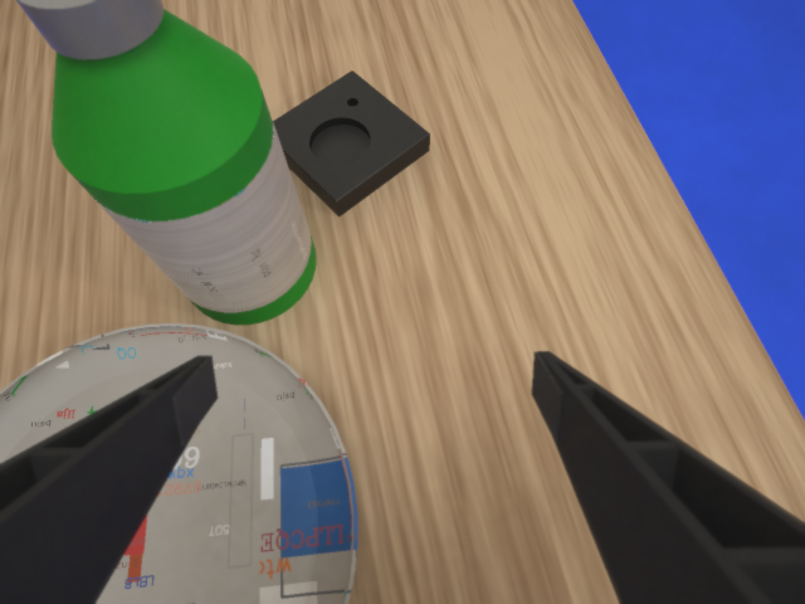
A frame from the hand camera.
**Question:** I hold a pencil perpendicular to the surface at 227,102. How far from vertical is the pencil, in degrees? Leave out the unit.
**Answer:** 56

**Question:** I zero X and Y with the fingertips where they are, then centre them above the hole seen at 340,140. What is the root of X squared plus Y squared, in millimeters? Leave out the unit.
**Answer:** 145

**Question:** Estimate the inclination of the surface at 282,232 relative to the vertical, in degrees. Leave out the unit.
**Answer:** 0

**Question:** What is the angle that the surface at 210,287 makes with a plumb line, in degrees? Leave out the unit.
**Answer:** 0

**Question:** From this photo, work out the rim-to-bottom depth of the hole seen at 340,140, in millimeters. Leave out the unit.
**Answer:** 5

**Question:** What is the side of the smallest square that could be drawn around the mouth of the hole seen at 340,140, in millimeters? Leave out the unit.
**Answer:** 31

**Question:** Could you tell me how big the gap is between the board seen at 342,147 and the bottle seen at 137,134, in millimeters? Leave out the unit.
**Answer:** 17

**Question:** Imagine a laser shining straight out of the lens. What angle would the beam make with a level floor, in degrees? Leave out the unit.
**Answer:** 65

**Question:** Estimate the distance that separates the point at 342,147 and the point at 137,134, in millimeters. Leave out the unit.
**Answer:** 140

